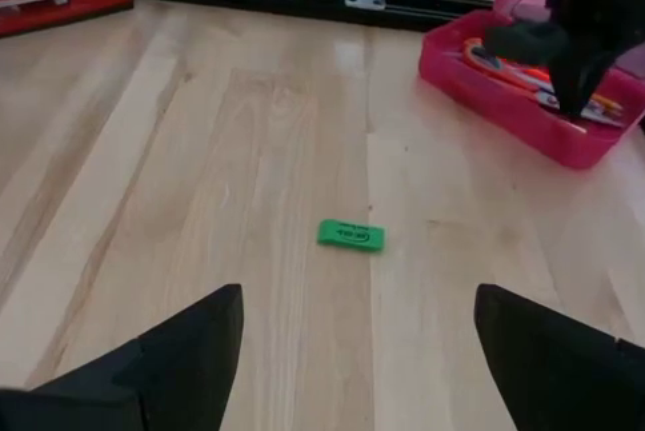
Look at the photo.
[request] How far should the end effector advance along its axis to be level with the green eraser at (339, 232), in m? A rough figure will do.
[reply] approximately 0.21 metres
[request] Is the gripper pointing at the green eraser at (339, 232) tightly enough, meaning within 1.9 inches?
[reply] no
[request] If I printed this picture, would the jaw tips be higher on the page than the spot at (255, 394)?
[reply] yes
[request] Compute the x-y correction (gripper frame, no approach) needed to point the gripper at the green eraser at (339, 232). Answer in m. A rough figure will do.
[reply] 0.01 metres to the right and 0.06 metres down
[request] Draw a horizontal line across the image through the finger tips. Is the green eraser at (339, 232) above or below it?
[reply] above
